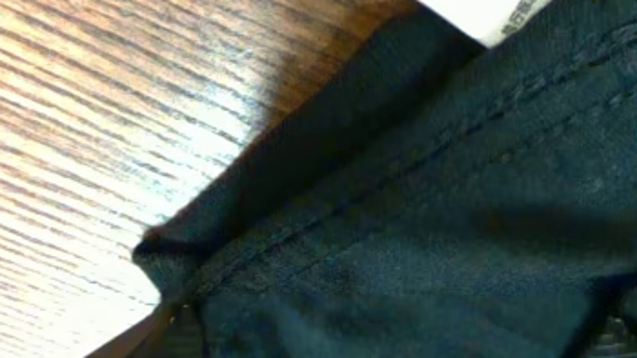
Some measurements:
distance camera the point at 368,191 Approx. 102 mm
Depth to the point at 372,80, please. Approx. 97 mm
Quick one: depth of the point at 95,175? Approx. 118 mm
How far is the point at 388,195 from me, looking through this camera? Approx. 101 mm
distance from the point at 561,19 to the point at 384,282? Approx. 57 mm
